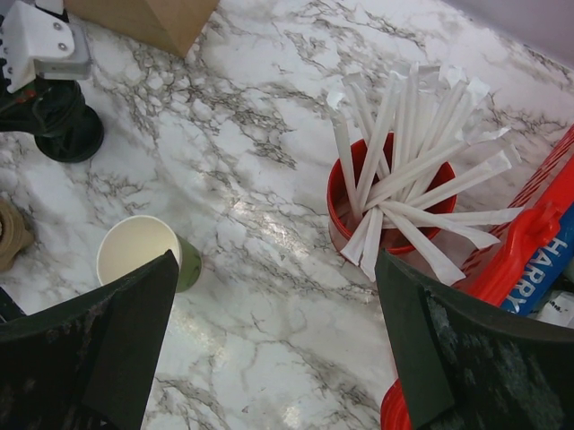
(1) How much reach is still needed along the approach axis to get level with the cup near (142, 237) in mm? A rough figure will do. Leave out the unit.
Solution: 142
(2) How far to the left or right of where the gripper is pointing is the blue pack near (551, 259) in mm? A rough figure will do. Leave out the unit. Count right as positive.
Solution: 184
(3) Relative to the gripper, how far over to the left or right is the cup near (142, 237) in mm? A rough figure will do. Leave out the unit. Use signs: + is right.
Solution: -149
